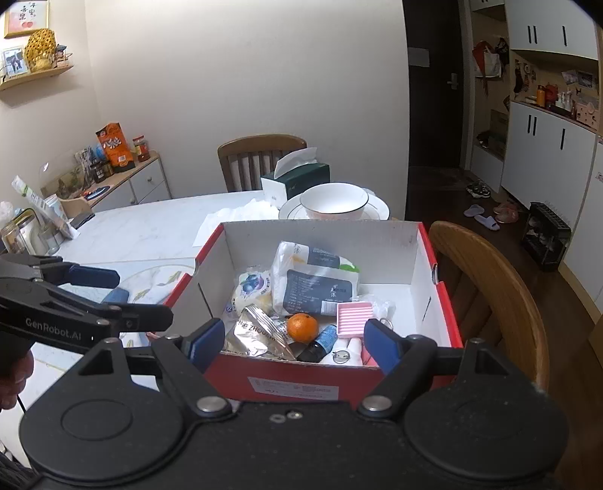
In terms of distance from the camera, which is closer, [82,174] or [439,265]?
[439,265]

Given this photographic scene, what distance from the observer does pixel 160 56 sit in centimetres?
100.5

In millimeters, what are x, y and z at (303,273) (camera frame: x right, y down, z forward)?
(10, 20, 358)

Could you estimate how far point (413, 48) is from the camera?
6.578ft

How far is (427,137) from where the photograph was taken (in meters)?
2.53

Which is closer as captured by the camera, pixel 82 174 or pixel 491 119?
pixel 82 174

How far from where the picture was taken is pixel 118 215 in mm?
773

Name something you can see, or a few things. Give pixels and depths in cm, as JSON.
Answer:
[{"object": "green tissue box", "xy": [296, 179], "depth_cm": 59.5}, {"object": "small dark bottle", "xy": [320, 341], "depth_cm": 30.9}, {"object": "tangerine", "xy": [302, 327], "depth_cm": 30.7}, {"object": "blueberry snack bag", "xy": [250, 287], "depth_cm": 36.4}, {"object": "white bowl", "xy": [333, 202], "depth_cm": 49.5}, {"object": "silver foil packet", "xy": [256, 336], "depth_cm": 28.8}]

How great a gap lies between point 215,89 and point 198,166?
0.42 m

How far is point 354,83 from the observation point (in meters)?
1.07

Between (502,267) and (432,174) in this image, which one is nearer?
(502,267)

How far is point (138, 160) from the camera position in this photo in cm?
127.7

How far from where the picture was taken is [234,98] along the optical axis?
45.36 inches

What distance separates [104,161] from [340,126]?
1.20 m

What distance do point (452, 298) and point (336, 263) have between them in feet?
1.08

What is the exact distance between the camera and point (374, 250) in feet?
1.23

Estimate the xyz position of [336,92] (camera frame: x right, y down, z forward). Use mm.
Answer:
(187, -753, 1110)

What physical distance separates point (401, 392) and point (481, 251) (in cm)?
45.9
